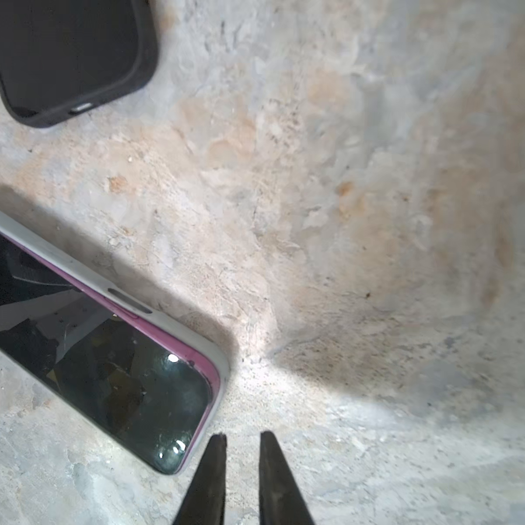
Which way, up or down in the image, would the pale grey phone case located at x=49, y=247 have to slide to end up at the black case located at x=68, y=55?
up
Seen in this image, does the gripper lie left or right of the pale grey phone case located at x=49, y=247?
right
Would you say the black case located at x=68, y=55 sits to the right of the claw?
no
